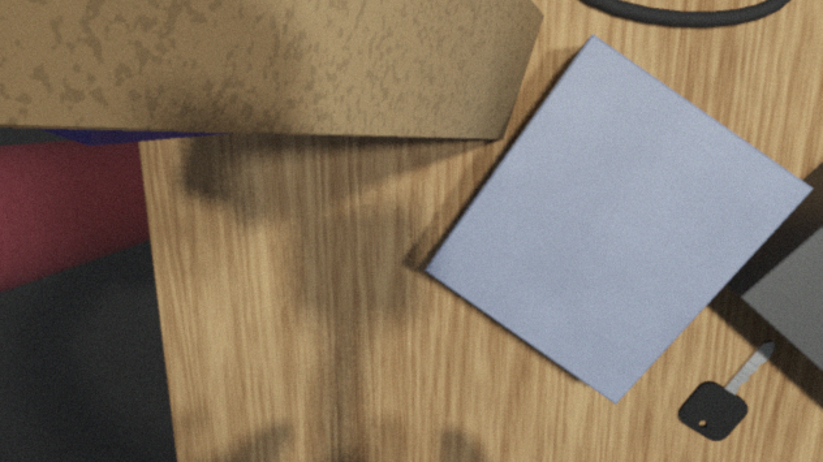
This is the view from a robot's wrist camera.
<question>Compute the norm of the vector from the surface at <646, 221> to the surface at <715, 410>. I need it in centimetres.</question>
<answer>About 11.8 centimetres.</answer>
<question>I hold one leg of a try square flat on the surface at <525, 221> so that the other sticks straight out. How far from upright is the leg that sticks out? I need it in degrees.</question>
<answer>About 0°.</answer>
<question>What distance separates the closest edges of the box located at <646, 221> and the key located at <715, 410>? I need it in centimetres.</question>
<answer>About 4.2 centimetres.</answer>
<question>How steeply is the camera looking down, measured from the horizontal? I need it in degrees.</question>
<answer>About 75°.</answer>
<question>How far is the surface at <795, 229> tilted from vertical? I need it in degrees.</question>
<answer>About 0°.</answer>
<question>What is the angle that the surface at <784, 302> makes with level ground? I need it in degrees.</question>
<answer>About 0°.</answer>
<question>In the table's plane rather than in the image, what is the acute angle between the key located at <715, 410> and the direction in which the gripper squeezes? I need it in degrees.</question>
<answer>About 60°.</answer>
